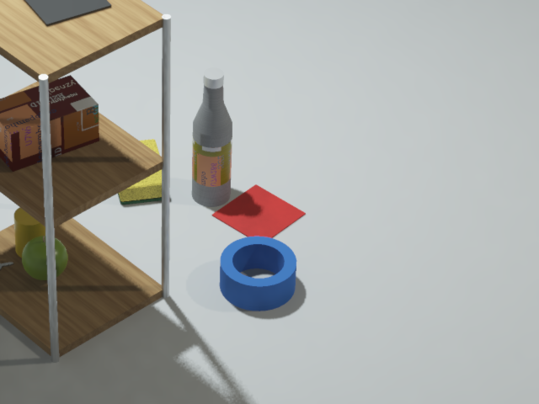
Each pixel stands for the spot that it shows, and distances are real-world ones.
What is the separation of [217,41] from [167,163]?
0.70 meters

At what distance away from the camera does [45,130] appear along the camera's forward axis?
8.741 feet

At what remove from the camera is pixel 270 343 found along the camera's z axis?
2970 mm

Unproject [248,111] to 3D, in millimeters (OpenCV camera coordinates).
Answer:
(-35, -147, 3393)

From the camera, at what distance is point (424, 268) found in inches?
122.37

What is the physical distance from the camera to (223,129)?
3.12 m

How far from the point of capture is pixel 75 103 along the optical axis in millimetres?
2863

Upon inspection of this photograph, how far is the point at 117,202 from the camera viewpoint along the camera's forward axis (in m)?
3.20

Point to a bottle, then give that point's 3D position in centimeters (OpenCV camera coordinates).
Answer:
(212, 144), at (-8.5, -8.6, 312.4)

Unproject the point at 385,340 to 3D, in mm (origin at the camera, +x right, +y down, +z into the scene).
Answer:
(166, 198, 2983)

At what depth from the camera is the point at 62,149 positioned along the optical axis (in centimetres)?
287.6

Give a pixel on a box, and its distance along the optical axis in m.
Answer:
(65, 123), 2.851 m

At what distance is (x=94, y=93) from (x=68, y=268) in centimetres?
45.2

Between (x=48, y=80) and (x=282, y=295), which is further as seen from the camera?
(x=282, y=295)

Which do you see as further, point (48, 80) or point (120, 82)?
point (120, 82)

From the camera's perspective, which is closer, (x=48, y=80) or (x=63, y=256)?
(x=48, y=80)

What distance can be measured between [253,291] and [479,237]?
0.39 metres

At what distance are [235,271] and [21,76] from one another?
2.105 ft

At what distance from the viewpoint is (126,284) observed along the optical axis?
9.963ft
